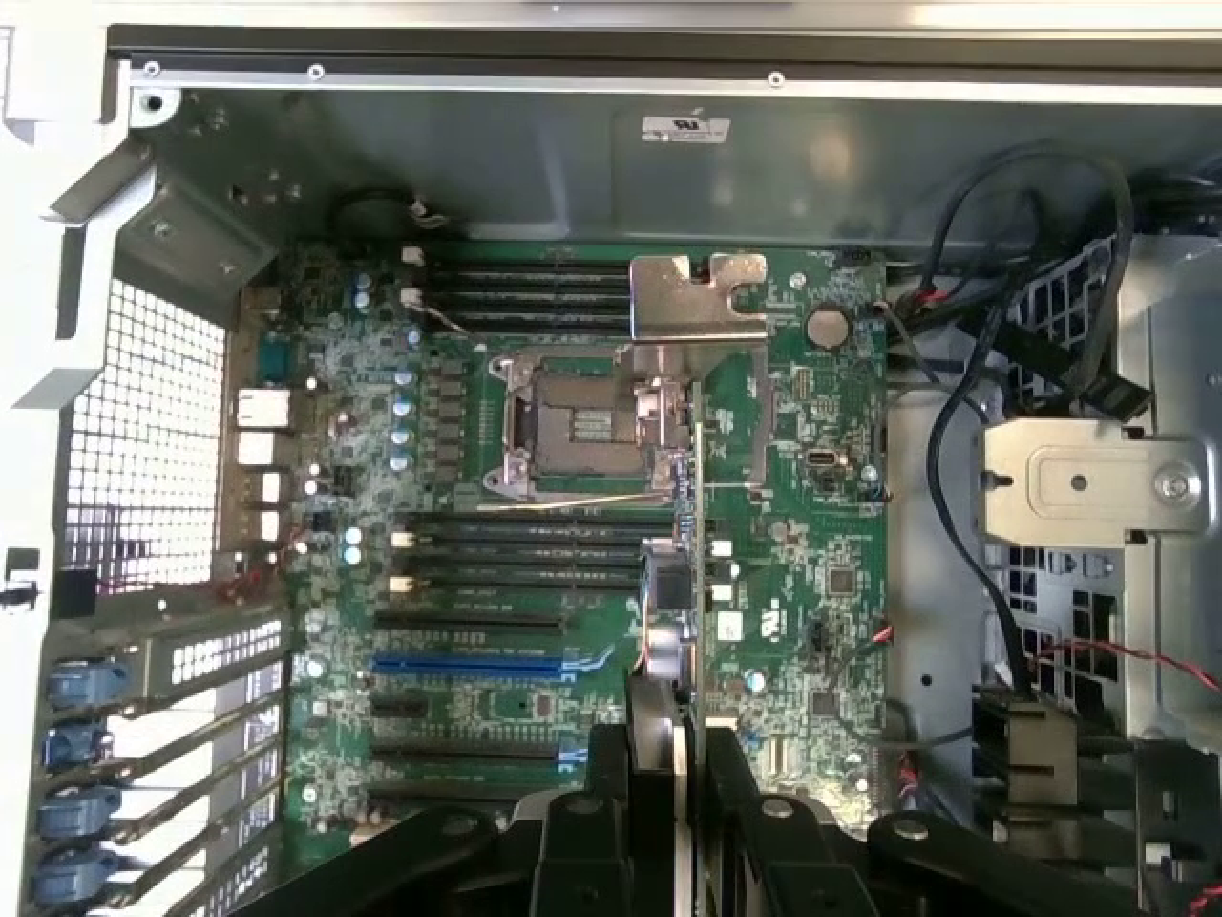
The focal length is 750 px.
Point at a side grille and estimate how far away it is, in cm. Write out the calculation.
Position in the image: (142, 438)
Edge pixels: (135, 589), (156, 298)
Span in pixels = √((156 - 135)² + (589 - 298)²) = 292 px
Physical span ≈ 10.9 cm
Depth = focal length × physical span / span in pixels = 750 × 10.9 / 292 = 28.0 cm
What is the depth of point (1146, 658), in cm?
25.0
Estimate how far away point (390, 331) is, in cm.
36.8
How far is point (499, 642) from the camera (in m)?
0.356
